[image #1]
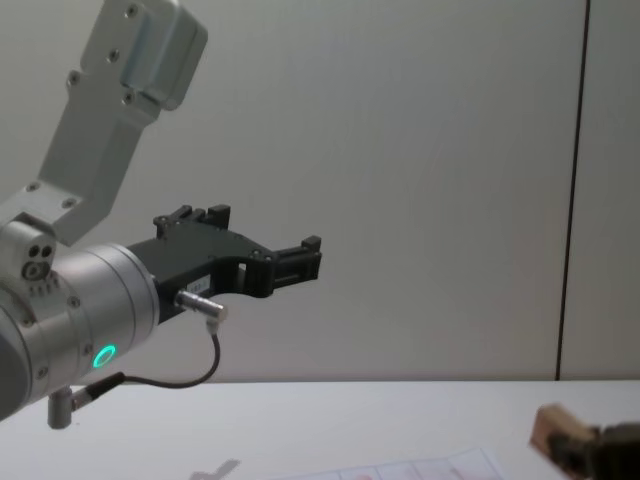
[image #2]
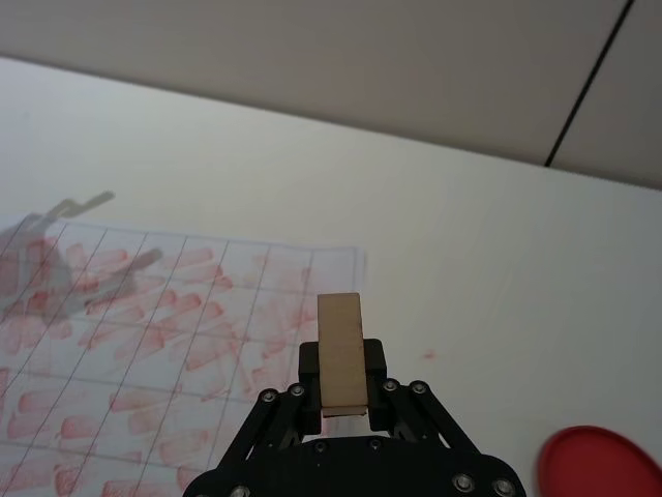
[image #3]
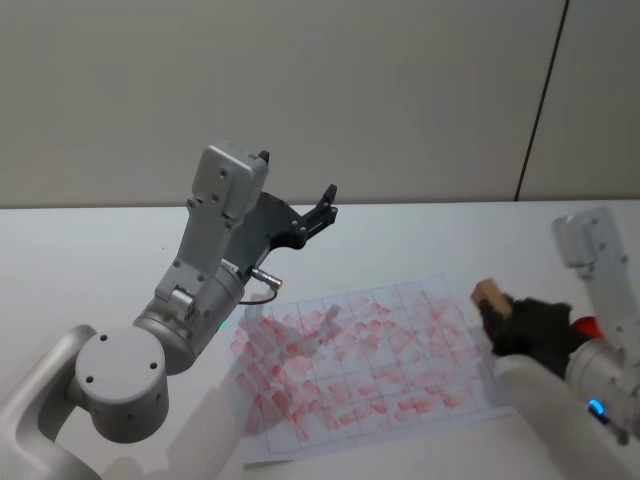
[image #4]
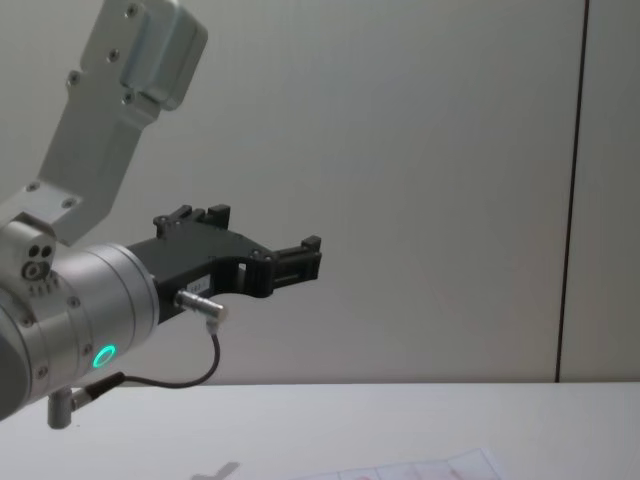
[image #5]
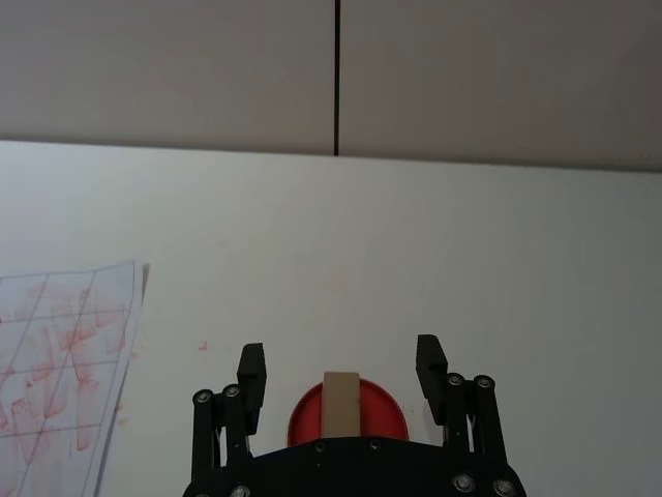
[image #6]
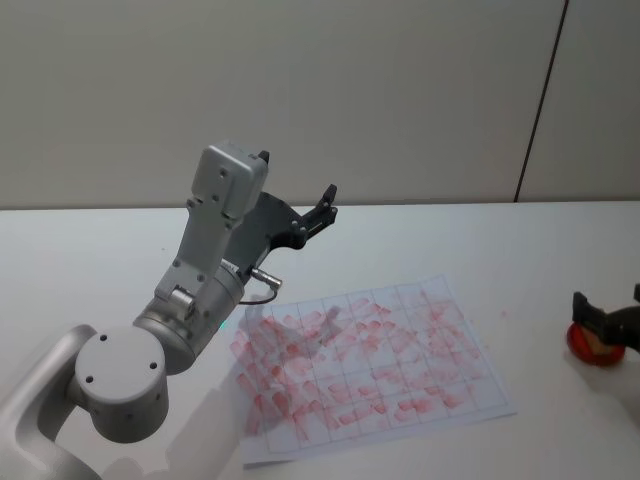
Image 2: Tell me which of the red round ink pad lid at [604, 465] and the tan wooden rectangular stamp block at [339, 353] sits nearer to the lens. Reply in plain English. The nearer one is the tan wooden rectangular stamp block.
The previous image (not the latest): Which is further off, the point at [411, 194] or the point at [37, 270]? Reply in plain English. The point at [411, 194], it's more distant.
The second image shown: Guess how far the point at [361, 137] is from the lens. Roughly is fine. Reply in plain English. The camera is 37 centimetres from the point at [361, 137].
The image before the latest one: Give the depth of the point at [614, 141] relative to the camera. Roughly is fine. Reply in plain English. 40 centimetres.
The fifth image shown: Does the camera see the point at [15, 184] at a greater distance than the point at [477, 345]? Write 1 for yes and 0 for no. 1
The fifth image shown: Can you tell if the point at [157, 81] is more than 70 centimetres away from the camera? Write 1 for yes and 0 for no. 0
